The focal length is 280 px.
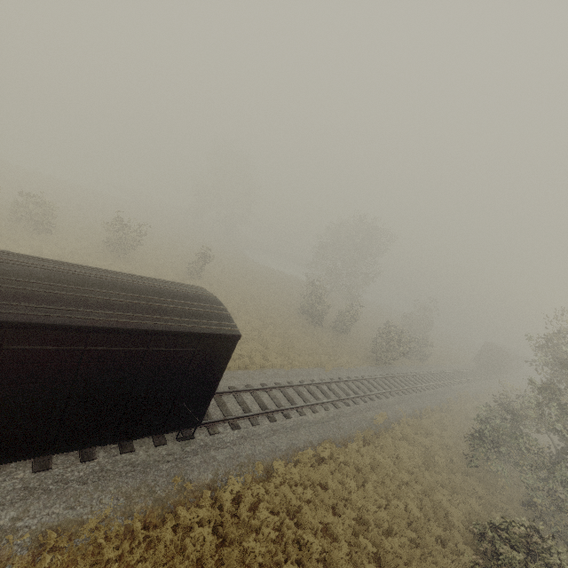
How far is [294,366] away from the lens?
19.7 metres

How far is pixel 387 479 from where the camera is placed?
13.1 meters

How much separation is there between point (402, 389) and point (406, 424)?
15.1 feet

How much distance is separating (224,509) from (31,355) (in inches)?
289

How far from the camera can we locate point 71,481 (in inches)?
301

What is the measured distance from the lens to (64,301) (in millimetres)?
6250

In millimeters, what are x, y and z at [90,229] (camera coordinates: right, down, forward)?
(-19407, -5462, 28422)

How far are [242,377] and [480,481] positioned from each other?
15227 mm

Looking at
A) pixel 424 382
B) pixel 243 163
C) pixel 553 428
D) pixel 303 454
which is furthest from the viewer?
pixel 243 163

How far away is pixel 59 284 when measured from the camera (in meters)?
6.56

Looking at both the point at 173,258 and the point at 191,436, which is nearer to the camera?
the point at 191,436

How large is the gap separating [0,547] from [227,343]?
638cm

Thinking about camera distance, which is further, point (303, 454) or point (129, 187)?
point (129, 187)

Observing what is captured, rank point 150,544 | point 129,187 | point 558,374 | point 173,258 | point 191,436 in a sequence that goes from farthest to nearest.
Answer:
1. point 129,187
2. point 173,258
3. point 558,374
4. point 191,436
5. point 150,544

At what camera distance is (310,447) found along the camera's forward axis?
12.4 meters

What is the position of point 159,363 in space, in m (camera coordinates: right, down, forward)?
(-3.33, 2.12, 7.58)

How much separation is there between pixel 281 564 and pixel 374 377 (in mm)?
16120

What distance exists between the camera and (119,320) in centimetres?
661

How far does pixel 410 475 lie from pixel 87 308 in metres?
16.3

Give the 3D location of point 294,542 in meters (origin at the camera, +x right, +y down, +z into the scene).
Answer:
(0.33, 8.41, 9.23)

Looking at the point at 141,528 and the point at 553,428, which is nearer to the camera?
the point at 141,528

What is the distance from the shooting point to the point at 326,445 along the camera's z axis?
1304cm
